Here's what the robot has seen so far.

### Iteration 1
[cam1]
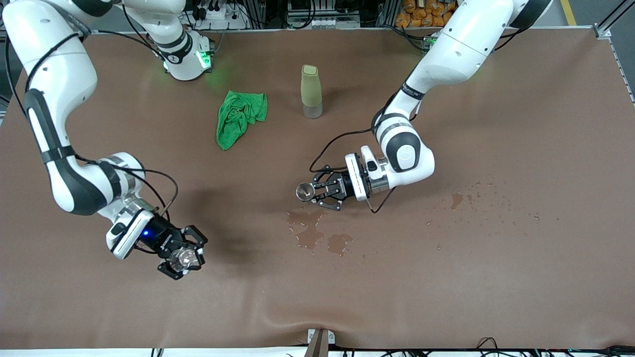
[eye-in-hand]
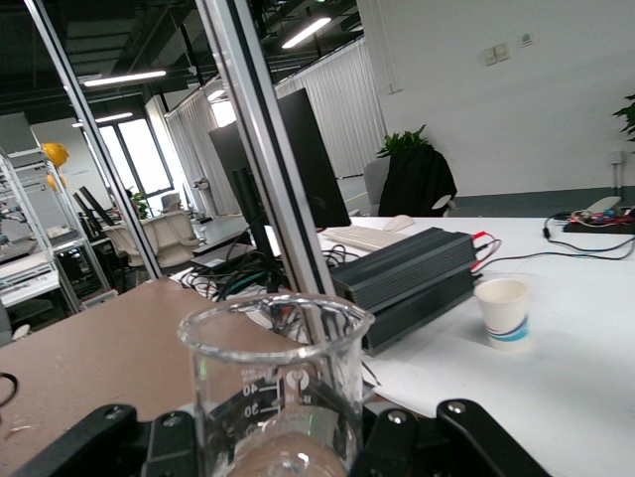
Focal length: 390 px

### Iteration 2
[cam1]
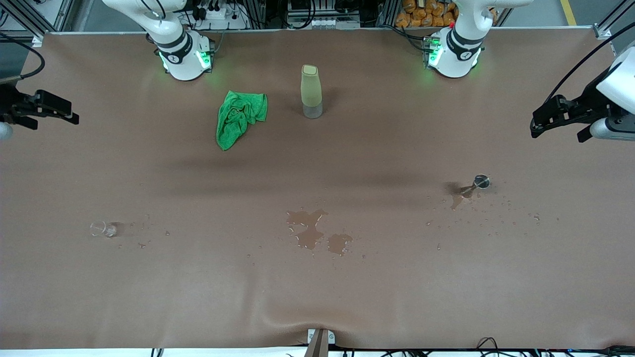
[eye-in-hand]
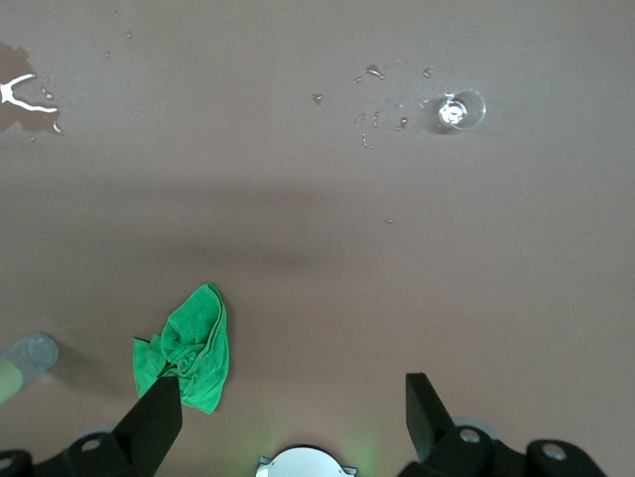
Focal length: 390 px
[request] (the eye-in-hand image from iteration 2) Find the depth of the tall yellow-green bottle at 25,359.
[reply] 644 millimetres
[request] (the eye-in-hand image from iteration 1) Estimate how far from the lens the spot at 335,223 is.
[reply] 905 millimetres
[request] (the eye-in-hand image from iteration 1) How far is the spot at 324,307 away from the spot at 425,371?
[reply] 466 millimetres
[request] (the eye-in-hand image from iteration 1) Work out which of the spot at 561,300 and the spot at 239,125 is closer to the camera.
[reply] the spot at 239,125
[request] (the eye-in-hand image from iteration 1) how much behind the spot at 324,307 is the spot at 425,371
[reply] 409 millimetres
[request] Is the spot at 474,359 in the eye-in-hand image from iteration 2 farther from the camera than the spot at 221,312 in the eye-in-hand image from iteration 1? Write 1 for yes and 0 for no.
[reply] 1
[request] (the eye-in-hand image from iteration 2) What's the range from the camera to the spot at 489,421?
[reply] 673 millimetres
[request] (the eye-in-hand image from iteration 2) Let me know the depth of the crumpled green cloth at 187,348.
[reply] 643 millimetres
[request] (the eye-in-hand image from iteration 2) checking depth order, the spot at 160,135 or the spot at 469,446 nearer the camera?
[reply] the spot at 469,446
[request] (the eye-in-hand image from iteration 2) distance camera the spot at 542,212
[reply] 576 millimetres
